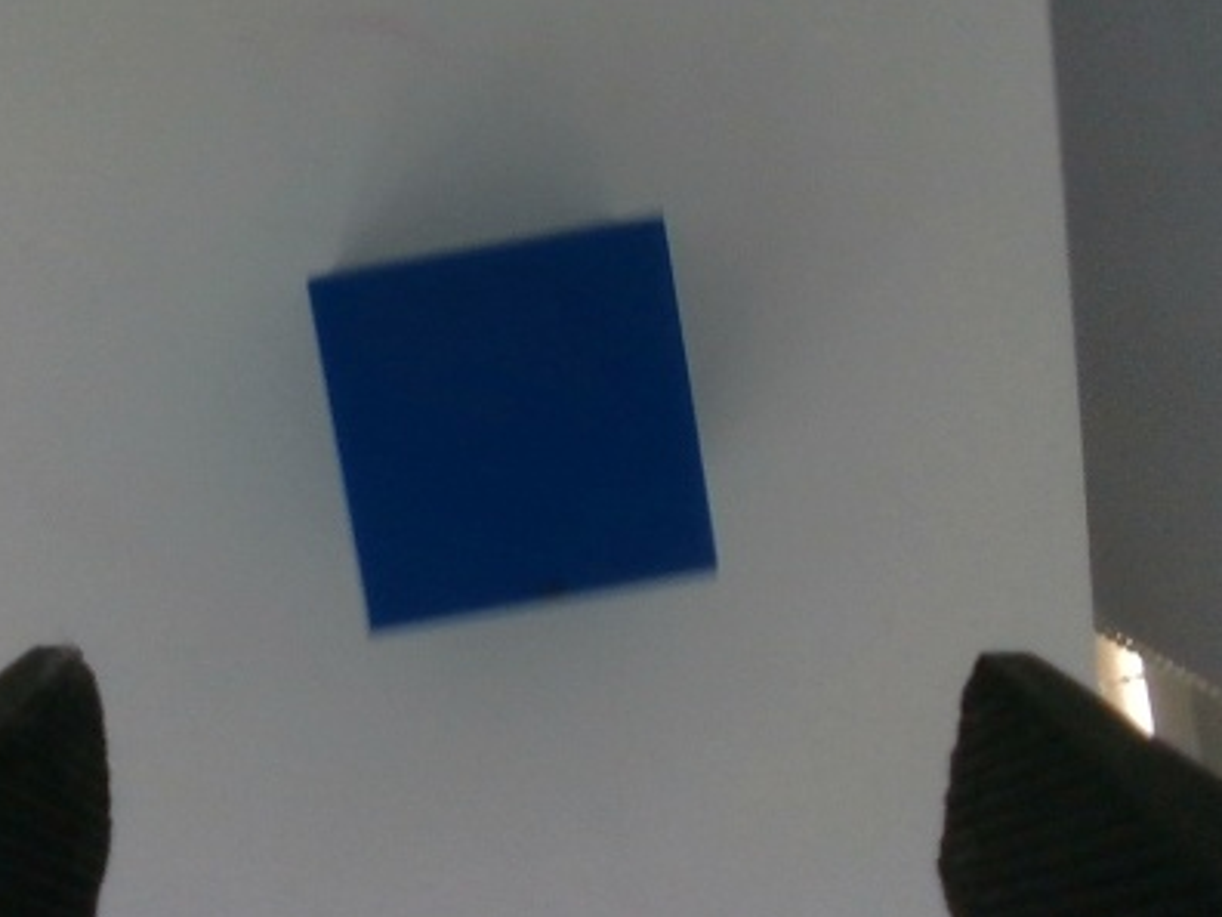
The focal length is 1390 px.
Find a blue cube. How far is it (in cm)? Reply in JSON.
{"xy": [513, 418], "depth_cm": 18.8}
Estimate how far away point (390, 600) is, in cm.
19.2
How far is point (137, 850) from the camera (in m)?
0.25
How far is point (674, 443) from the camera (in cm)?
18.9
